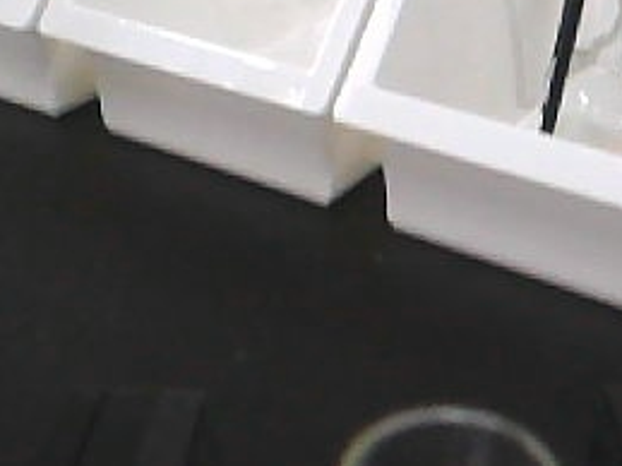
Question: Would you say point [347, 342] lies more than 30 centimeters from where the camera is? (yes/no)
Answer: yes

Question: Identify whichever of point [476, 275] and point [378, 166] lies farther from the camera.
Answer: point [378, 166]

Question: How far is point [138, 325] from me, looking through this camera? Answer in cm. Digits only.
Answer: 42.7

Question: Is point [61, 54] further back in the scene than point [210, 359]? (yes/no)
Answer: yes

